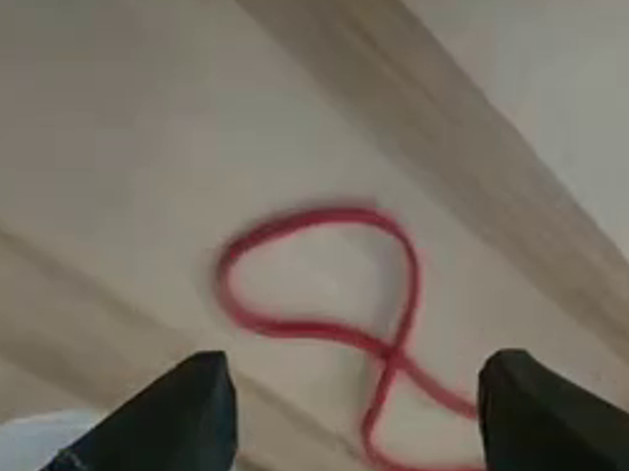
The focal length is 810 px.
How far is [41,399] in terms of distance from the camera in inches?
6.62

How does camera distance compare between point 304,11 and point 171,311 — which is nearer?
point 304,11

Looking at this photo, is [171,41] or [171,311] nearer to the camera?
[171,41]

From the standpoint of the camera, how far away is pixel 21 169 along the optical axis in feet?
0.463

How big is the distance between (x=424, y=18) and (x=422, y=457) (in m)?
0.106

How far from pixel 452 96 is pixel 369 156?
0.059ft

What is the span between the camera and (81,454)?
0.240 ft

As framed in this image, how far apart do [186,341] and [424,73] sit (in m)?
0.071

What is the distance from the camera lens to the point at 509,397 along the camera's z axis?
0.093 metres

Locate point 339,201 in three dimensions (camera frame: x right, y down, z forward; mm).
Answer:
(5, -6, 154)

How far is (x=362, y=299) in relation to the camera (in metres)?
0.167

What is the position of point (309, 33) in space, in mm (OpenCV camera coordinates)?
(-1, -33, 136)

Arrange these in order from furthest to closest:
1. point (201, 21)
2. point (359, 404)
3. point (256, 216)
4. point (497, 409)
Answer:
point (359, 404)
point (256, 216)
point (201, 21)
point (497, 409)

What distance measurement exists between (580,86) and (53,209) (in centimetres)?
9.7

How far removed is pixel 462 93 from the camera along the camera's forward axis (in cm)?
14.6

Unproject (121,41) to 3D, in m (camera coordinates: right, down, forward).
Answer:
(-0.031, -0.031, 0.132)

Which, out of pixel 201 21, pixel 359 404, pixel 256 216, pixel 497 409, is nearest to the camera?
pixel 497 409

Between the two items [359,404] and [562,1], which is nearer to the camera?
[562,1]

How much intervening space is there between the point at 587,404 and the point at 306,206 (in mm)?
76

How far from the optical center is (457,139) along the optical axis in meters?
0.151

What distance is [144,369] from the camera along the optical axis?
168 millimetres

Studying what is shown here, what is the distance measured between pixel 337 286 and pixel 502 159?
0.133 feet

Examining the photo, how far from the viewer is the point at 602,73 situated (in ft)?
0.488
